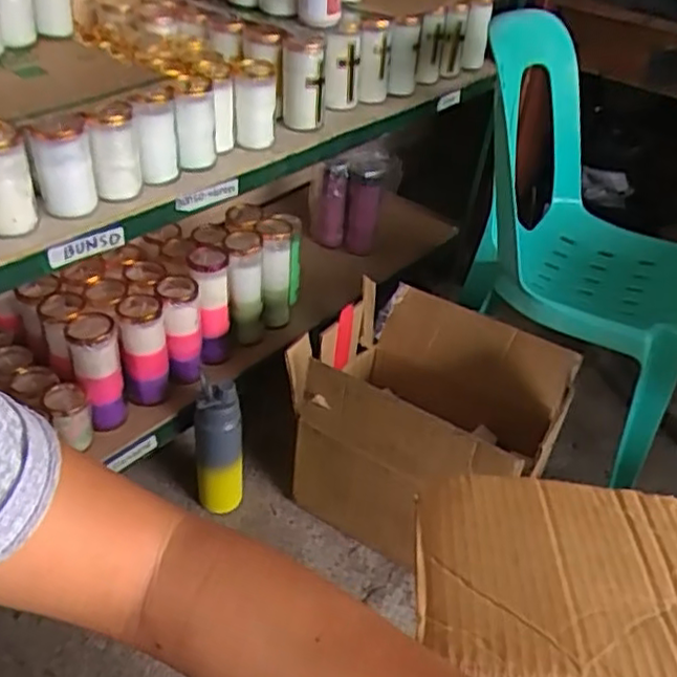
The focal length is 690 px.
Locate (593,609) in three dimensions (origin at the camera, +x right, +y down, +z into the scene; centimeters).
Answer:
(13.9, 14.7, 37.3)

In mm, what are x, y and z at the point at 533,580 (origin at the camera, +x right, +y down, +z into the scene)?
(110, 136, 388)

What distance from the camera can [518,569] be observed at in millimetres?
395

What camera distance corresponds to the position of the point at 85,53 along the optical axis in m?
1.03

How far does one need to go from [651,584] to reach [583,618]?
0.174ft

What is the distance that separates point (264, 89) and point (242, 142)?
96 millimetres

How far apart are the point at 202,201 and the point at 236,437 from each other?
40.8cm

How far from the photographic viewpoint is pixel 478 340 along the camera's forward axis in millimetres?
1312

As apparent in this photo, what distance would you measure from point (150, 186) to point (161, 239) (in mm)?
393

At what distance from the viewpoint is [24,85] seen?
89.8cm

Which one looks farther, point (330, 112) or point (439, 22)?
point (439, 22)

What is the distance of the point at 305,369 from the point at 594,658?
30.94 inches

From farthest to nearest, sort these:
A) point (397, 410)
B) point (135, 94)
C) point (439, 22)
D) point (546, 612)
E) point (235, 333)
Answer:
1. point (439, 22)
2. point (235, 333)
3. point (397, 410)
4. point (135, 94)
5. point (546, 612)

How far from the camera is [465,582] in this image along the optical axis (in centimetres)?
38.5

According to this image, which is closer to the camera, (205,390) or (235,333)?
(205,390)

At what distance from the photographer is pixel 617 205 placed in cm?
182.8

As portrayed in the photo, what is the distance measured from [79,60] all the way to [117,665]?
89.4 cm

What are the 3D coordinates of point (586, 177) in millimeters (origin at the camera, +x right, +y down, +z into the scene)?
(638, -414, 1770)

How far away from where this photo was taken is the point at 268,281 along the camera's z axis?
1.36 meters

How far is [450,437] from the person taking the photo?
3.288 ft

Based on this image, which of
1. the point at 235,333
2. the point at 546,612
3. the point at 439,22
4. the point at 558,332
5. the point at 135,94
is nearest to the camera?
the point at 546,612

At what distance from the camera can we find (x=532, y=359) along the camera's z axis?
49.48 inches

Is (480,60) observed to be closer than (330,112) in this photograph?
No
